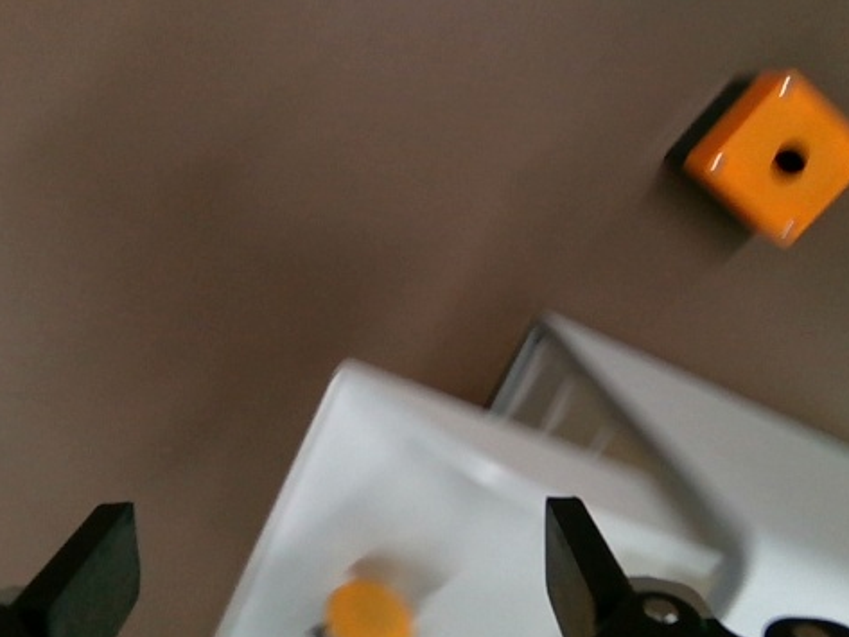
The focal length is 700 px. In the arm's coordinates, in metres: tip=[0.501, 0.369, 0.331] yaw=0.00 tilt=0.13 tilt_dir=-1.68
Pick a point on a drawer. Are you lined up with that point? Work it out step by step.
Drawer: at (420, 490)
Spot straight below the gripper: (374, 226)
Gap right in the picture ≈ 0.023 m
Gap up in the picture ≈ -0.063 m
Picture right, in the arm's axes = (cos(yaw), sin(yaw)) = (cos(0.00), sin(0.00)) = (1.000, 0.000)
Picture up, in the arm's axes = (-sin(yaw), cos(yaw)) = (0.000, 1.000)
Move = gap right · picture right + gap up · picture up = 0.023 · (1.000, 0.000) + (-0.063) · (0.000, 1.000) = (0.023, -0.063) m
New position = tip + move = (0.501, 0.369) + (0.023, -0.063) = (0.524, 0.306) m
Length of the move = √(0.023² + (-0.063)²) = 0.067 m
Lined up (within 0.02 m)? 0.067 ≥ 0.02, so no
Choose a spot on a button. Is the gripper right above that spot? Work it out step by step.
Button: at (368, 619)
Spot straight below the gripper: (374, 226)
Gap right in the picture ≈ 0.002 m
Gap up in the picture ≈ -0.113 m
Picture right, in the arm's axes = (cos(yaw), sin(yaw)) = (cos(0.00), sin(0.00)) = (1.000, 0.000)
Picture up, in the arm's axes = (-sin(yaw), cos(yaw)) = (0.000, 1.000)
Move = gap right · picture right + gap up · picture up = 0.002 · (1.000, 0.000) + (-0.113) · (0.000, 1.000) = (0.002, -0.113) m
New position = tip + move = (0.501, 0.369) + (0.002, -0.113) = (0.503, 0.256) m
Length of the move = √(0.002² + (-0.113)²) = 0.113 m
Lined up (within 0.02 m)? 0.113 ≥ 0.02, so no
